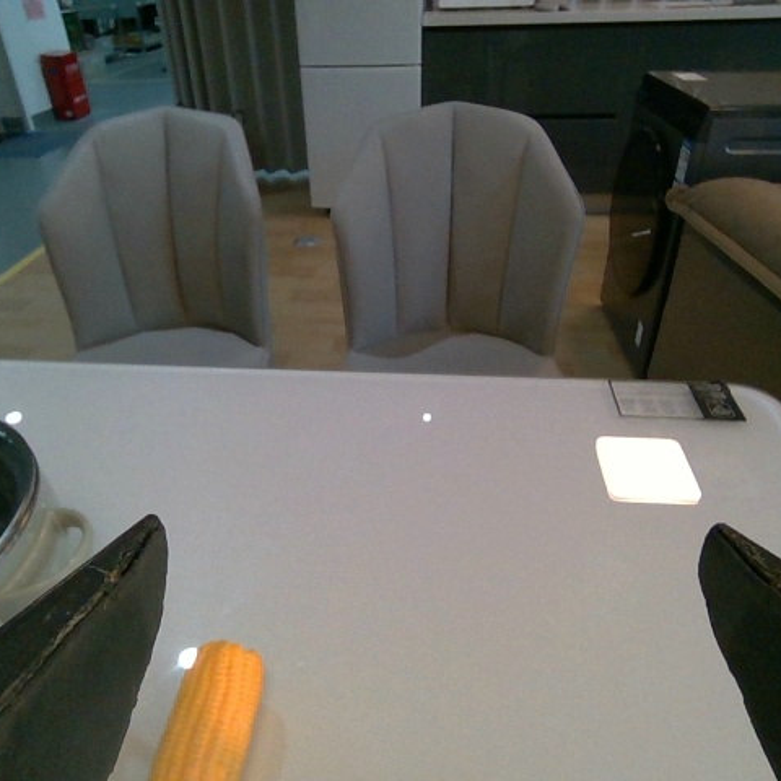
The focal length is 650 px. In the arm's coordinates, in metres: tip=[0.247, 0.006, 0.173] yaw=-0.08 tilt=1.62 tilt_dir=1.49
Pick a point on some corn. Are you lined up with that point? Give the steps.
Corn: pixel (207, 716)
Spot straight below the gripper: below the picture
Error right in the picture: about -0.116 m
Error up in the picture: about 0.168 m
Picture right, in the arm's axes = (cos(yaw), sin(yaw)) = (cos(-0.08), sin(-0.08)) = (0.997, -0.080)
Picture up, in the arm's axes = (-sin(yaw), cos(yaw)) = (0.080, 0.997)
Move = error right * picture right + error up * picture up = -0.116 * (0.997, -0.080) + 0.168 * (0.080, 0.997) = (-0.102, 0.177) m
New position = tip + move = (0.247, 0.006) + (-0.102, 0.177) = (0.145, 0.183) m
Distance to move = sqrt((-0.102)^2 + 0.177^2) = 0.204 m
Lined up (within 0.02 m)? 0.204 >= 0.02, so no
